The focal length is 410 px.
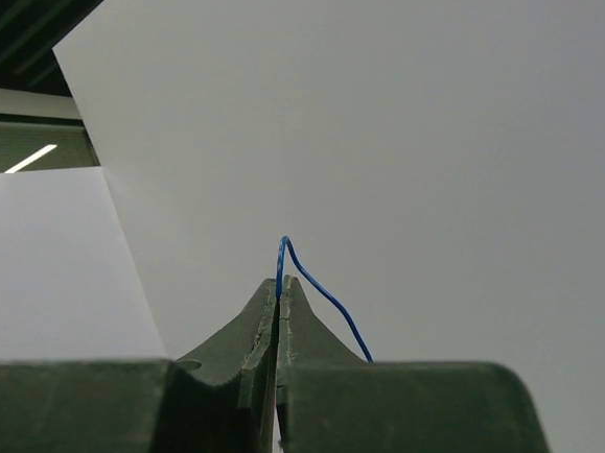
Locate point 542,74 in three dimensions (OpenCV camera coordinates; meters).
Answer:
(0.286, -0.181, 0.494)

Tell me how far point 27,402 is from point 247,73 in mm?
696

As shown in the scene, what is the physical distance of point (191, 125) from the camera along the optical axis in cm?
74.8

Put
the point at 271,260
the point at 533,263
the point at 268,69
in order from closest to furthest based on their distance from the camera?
1. the point at 533,263
2. the point at 268,69
3. the point at 271,260

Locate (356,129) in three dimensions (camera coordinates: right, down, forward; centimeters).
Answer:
(8.0, -14.2, 61.2)

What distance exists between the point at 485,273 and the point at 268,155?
0.381 meters

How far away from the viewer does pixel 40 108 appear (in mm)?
2836

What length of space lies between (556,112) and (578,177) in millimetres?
84

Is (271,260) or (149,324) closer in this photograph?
(271,260)

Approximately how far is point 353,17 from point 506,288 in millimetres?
431

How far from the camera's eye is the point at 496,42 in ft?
1.665

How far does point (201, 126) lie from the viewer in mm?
740

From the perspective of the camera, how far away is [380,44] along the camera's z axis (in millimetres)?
569

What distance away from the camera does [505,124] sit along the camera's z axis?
1.720 ft

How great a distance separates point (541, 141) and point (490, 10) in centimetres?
17.0

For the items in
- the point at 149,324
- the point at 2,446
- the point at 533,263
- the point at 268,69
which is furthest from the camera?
the point at 149,324

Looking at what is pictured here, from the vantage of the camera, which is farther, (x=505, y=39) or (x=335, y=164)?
(x=335, y=164)

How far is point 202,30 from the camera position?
69.0 centimetres

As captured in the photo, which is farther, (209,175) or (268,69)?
(209,175)

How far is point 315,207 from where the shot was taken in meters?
0.674

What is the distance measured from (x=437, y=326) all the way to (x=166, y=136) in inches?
23.07

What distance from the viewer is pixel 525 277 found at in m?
0.556

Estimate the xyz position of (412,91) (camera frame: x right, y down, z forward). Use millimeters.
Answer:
(149, -184, 565)
